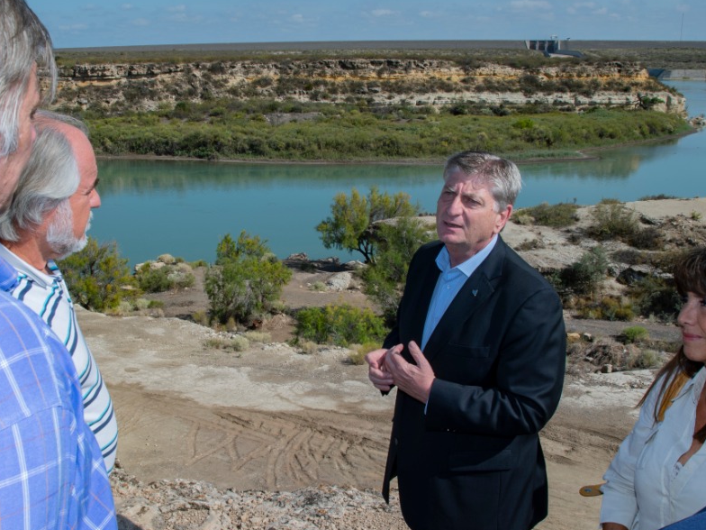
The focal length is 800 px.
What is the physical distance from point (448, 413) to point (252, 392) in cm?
508

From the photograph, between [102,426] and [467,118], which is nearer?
[102,426]

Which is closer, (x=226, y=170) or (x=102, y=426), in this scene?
(x=102, y=426)

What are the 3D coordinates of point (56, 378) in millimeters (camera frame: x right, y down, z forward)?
(-397, 151, 1048)

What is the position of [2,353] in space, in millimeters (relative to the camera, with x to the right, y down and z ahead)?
(-449, 114, 997)

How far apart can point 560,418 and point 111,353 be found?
4.78 metres

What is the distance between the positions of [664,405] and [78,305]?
36.2 feet

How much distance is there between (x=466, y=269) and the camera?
9.92 ft

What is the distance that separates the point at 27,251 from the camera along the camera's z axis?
7.99 ft

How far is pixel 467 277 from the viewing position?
301 cm

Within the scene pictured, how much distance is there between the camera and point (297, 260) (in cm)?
1998

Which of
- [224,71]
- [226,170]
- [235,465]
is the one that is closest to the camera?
[235,465]

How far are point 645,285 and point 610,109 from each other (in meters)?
39.5

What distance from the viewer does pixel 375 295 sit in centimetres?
1409

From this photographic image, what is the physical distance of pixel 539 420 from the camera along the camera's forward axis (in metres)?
2.79

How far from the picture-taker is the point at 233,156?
36708mm

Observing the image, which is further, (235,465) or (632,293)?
(632,293)

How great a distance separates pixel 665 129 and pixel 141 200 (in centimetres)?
3231

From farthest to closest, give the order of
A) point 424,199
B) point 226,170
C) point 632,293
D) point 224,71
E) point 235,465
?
1. point 224,71
2. point 226,170
3. point 424,199
4. point 632,293
5. point 235,465

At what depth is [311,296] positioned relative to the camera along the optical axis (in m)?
15.5

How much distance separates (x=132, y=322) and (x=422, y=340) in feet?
25.5

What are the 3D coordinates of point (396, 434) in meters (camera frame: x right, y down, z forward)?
(0.17, 0.65, 3.10)

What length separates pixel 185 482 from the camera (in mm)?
5151
